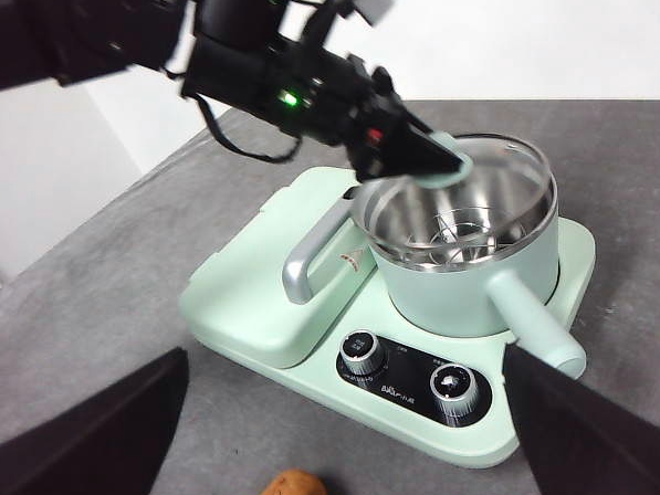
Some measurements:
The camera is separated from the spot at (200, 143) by one thousand twenty-four millimetres.
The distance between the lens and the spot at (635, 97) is six hundred seventy-three millimetres.
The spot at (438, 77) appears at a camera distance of eight hundred twenty-eight millimetres.
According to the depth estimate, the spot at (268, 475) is four hundred thirty-six millimetres from the camera.
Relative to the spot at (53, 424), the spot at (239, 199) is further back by seven hundred nineteen millimetres.
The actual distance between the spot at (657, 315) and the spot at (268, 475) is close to three hundred sixty-five millimetres.
